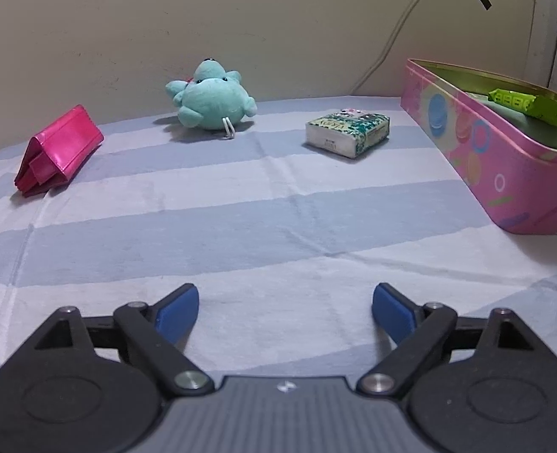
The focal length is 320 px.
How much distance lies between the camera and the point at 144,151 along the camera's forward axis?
0.978 ft

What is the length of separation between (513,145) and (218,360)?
0.22 metres

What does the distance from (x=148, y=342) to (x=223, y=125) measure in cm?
27.0

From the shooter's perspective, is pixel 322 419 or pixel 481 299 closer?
pixel 322 419

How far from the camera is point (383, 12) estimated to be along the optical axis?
0.37 meters

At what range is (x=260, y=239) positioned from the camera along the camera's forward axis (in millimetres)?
194

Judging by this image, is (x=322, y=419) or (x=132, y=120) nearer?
(x=322, y=419)

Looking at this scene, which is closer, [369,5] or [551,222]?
[551,222]

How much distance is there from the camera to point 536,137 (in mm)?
234

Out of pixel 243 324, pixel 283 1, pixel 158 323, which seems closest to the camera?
pixel 158 323

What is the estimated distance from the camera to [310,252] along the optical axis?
18.5 centimetres

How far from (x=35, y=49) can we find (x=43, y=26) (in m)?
0.03

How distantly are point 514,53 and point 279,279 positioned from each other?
0.67 metres

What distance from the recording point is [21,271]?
0.17 meters

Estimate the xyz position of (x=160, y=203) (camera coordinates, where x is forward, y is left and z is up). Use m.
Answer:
(0.224, 0.086, 0.016)

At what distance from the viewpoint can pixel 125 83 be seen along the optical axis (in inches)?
14.13

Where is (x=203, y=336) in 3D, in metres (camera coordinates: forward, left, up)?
(0.143, 0.035, -0.052)

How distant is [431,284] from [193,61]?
1.231ft

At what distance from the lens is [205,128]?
0.31 m

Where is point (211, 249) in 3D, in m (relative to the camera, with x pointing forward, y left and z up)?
(0.188, 0.040, -0.014)

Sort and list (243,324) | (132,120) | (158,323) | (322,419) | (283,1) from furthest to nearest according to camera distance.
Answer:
(132,120) → (283,1) → (243,324) → (158,323) → (322,419)

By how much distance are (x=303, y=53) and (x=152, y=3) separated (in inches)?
8.47

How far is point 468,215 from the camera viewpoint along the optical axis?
210mm
